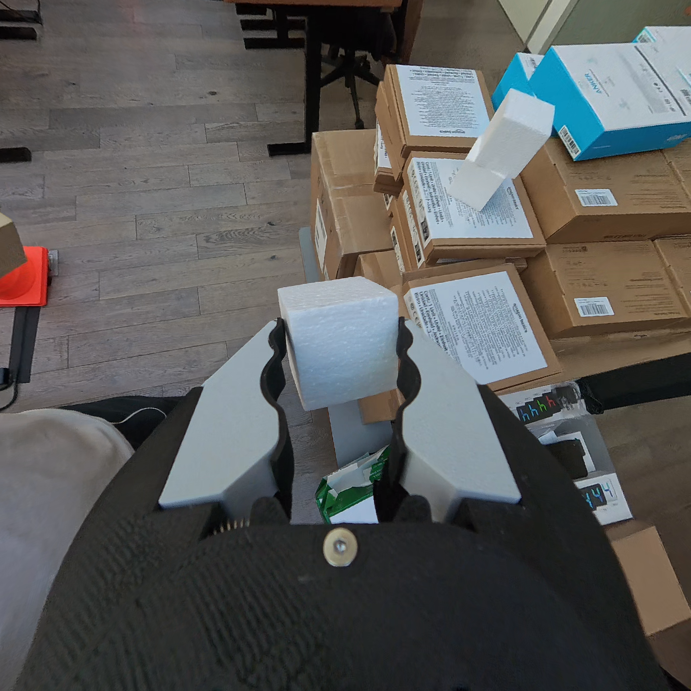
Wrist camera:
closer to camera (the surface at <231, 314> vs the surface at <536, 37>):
The surface at <231, 314>
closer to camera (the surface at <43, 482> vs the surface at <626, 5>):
The surface at <43, 482>
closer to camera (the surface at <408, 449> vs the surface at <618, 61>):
The surface at <408, 449>
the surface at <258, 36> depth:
2.2 meters
